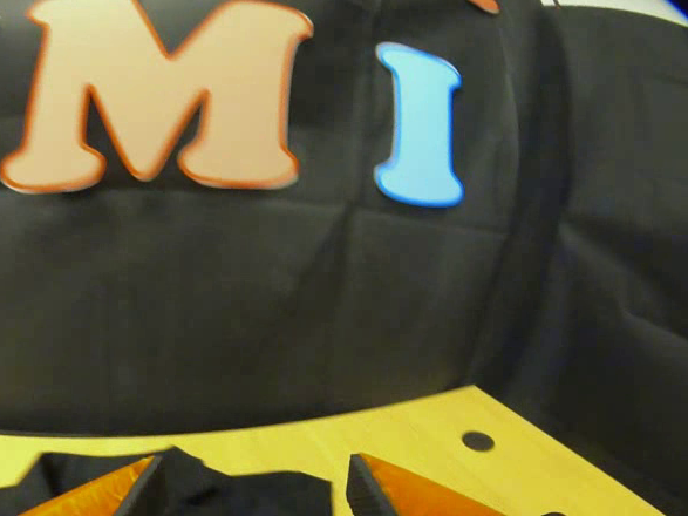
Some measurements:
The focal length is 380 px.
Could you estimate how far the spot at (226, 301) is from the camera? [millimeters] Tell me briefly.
The depth of the spot at (226, 301) is 405 millimeters.
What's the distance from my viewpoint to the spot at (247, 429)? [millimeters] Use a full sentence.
The z-distance from the camera to the spot at (247, 429) is 418 millimeters.
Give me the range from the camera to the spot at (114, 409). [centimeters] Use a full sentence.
The camera is separated from the spot at (114, 409) by 34.8 centimeters.
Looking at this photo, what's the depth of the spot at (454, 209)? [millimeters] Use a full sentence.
The camera is separated from the spot at (454, 209) by 536 millimeters.
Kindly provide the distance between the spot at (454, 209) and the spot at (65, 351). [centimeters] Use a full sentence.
The direct distance between the spot at (454, 209) and the spot at (65, 351) works out to 55.8 centimeters.
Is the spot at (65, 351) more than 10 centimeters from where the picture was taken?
yes
